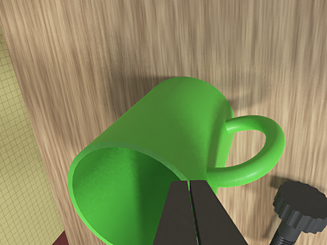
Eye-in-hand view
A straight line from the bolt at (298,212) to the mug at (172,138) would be 11.5 cm long.
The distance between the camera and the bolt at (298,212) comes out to 19.6 cm.
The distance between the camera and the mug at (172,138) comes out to 14.3 cm.
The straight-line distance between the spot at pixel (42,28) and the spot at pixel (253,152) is 20.6 cm.
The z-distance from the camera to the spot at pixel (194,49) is 20.9 cm.
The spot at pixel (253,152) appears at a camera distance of 22.8 cm.
